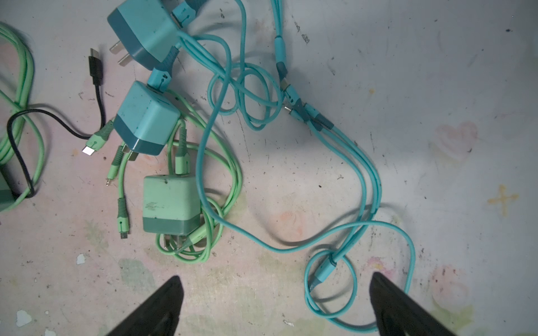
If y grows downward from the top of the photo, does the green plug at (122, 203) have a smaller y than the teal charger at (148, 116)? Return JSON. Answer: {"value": "no"}
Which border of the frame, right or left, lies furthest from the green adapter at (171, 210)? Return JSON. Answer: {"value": "right"}
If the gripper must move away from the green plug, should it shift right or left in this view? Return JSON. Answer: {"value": "right"}
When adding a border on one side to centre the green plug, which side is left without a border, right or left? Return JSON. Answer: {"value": "right"}
